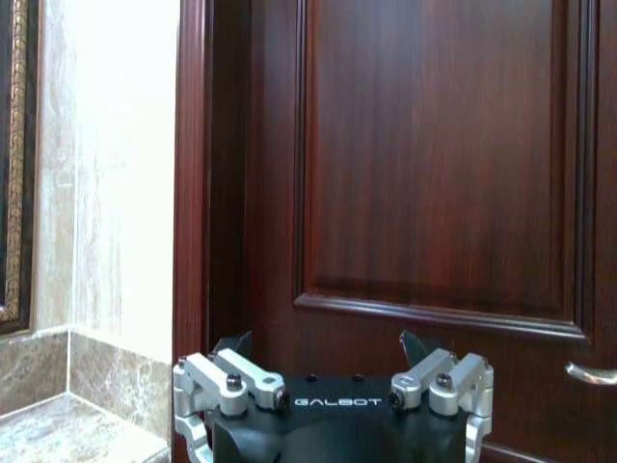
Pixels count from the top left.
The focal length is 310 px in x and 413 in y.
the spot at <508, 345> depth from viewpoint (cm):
42.6
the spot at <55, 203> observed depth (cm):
71.7
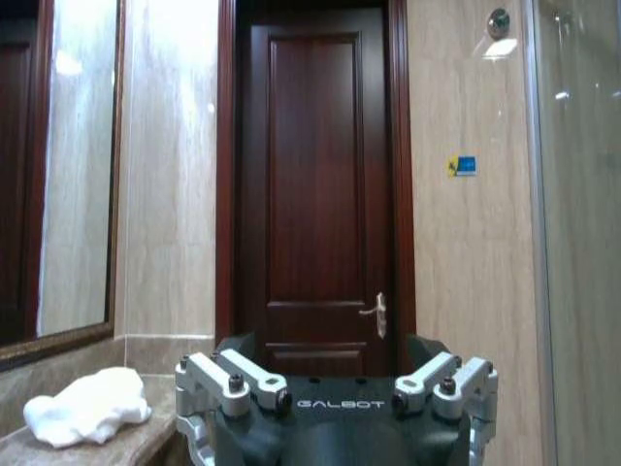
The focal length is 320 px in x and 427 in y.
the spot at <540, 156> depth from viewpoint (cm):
125.1
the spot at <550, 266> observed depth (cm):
121.1
